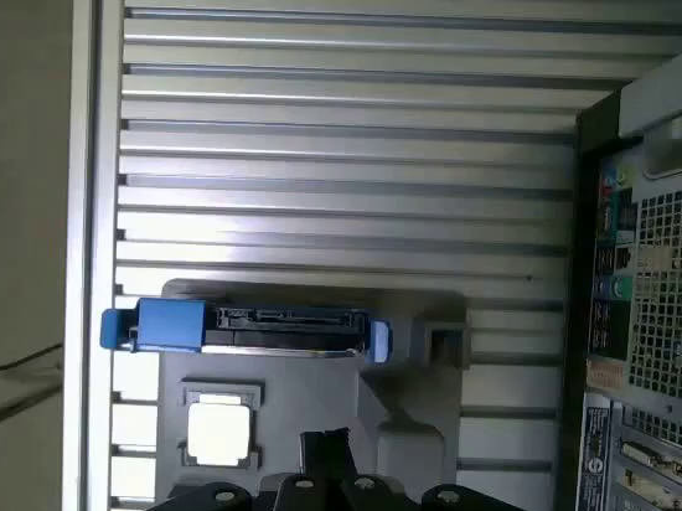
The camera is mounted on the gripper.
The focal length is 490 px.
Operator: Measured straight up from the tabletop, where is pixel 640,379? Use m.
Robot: ~0.078 metres.
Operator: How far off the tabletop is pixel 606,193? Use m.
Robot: ~0.031 metres.
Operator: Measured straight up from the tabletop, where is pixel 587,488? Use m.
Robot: ~0.030 metres.
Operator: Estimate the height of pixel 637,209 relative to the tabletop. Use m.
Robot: ~0.064 metres.
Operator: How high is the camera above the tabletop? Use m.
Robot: ~0.353 metres.
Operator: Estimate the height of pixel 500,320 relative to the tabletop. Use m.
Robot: ~0.000 metres.
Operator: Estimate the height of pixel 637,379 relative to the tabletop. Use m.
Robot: ~0.074 metres.
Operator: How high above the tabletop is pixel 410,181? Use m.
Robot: ~0.000 metres.
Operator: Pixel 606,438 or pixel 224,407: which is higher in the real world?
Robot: Pixel 606,438.
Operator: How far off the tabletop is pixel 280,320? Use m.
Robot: ~0.151 metres.
